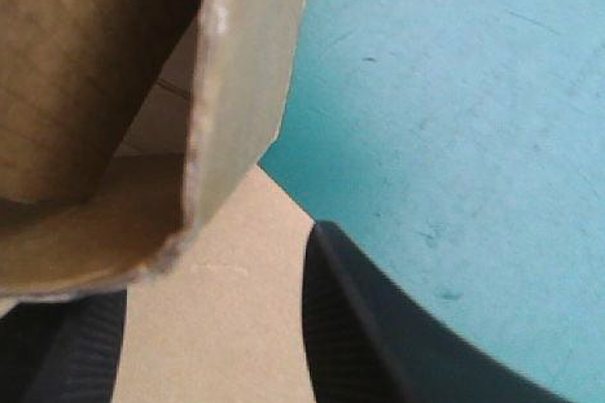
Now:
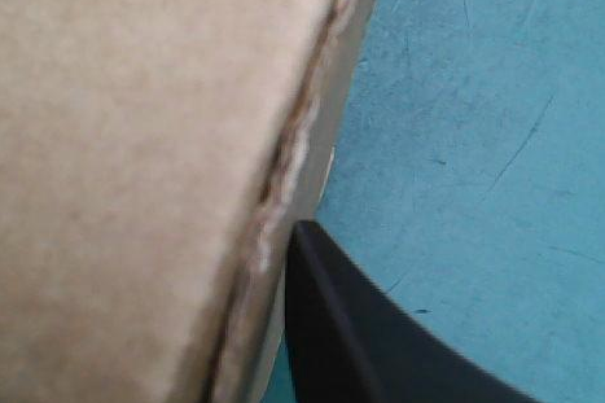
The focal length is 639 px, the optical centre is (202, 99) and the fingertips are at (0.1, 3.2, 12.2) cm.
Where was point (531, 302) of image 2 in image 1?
[476, 62]
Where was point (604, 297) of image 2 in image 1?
[548, 65]
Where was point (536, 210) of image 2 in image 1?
out of view
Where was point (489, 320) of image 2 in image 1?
[431, 74]
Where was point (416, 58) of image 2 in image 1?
out of view
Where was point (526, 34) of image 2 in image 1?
out of view
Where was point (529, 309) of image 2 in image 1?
[472, 68]
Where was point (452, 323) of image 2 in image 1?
[396, 73]
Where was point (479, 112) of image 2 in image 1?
out of view
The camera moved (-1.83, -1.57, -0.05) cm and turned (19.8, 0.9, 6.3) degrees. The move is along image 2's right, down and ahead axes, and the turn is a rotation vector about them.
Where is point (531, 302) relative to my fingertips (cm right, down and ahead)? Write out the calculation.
Match in image 1: (476, 62)
Lens distortion: small
Corrected for the turn = (476, 62) rotated by (-19.8, -0.9, -6.3) degrees = (479, 256)
Parallax in x = 479 - 531 = -52 px
Pixels from centre = 479 - 202 = 277 px
Depth = (focal length × move right - pixels from centre × move ahead) / parallax = (639 × (-1.83) - 277 × (-0.05)) / (-52) = (-1169.37 - (-13.85)) / (-52) = -1155.52 / (-52) = 22.2 cm
Right of the camera ≈ 11.2 cm
Down from the camera ≈ 7.0 cm
From the fingertips = (right, down, depth) - fingertips = (11.2, 7.0, 22.2) - (0.1, 3.2, 12.2) = (11.1, 3.8, 10.0) cm
Between the fingers? no
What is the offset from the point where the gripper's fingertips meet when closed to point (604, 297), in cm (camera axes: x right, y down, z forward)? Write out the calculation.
Match in image 1: (548, 65)
Lens distortion: small
Corrected for the turn = (548, 65) rotated by (-19.8, -0.9, -6.3) degrees = (552, 251)
Parallax in x = 552 - 604 = -52 px
Pixels from centre = 552 - 202 = 350 px
Depth = (focal length × move right - pixels from centre × move ahead) / parallax = (639 × (-1.83) - 350 × (-0.05)) / (-52) = (-1169.37 - (-17.5)) / (-52) = -1151.87 / (-52) = 22.2 cm
Right of the camera ≈ 13.8 cm
Down from the camera ≈ 6.8 cm
From the fingertips = (right, down, depth) - fingertips = (13.8, 6.8, 22.2) - (0.1, 3.2, 12.2) = (13.7, 3.6, 10.0) cm
Between the fingers? no
